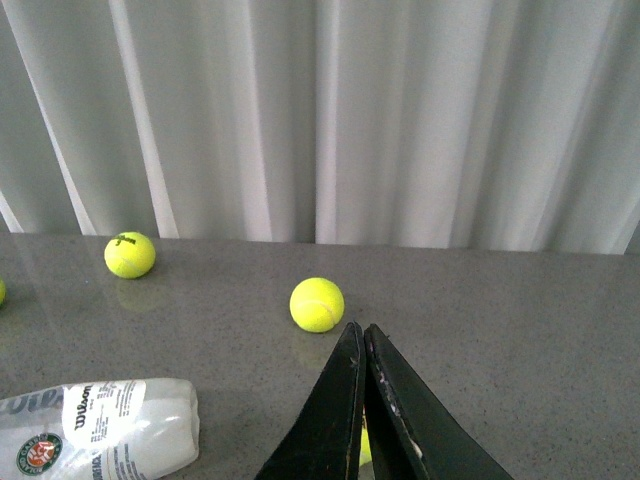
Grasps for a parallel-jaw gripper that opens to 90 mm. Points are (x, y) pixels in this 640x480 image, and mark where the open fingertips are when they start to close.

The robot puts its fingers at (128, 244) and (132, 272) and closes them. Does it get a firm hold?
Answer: Yes

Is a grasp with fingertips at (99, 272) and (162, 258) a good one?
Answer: No

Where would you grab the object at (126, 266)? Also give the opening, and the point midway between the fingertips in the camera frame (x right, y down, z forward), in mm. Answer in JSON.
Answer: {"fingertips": [[101, 261], [159, 252]], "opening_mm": 81, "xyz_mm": [-283, 18, 592]}

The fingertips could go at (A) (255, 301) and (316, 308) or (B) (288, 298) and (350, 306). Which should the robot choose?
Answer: B

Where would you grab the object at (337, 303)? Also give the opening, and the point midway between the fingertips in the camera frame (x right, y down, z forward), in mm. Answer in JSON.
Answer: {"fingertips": [[284, 310], [349, 305]], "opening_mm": 81, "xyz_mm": [-4, 78, 492]}

